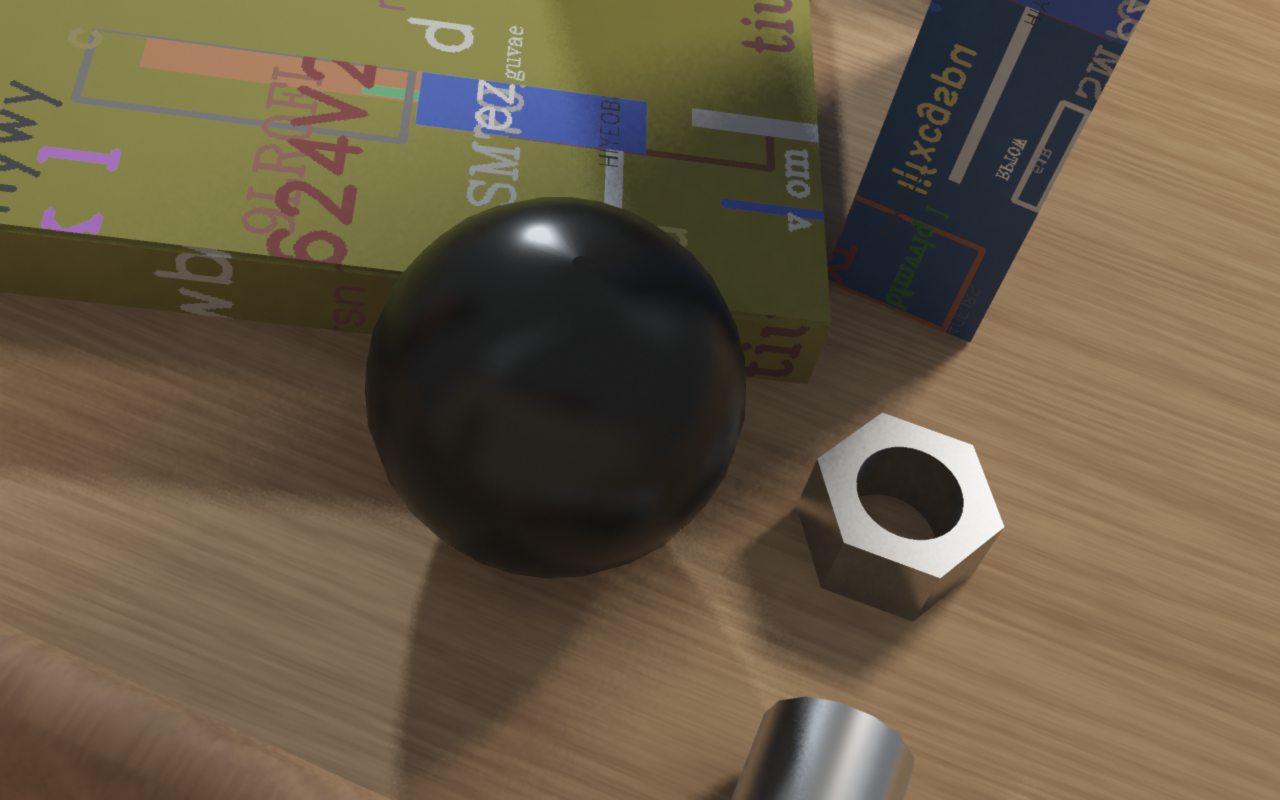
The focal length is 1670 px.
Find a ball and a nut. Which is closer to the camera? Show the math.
Ball: at (555, 387), depth ≈ 26.0 cm
Nut: at (911, 479), depth ≈ 32.7 cm
Comparison: 26.0 < 32.7
Answer: ball
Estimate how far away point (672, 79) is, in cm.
36.6
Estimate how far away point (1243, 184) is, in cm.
40.6
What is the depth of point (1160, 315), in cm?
37.5
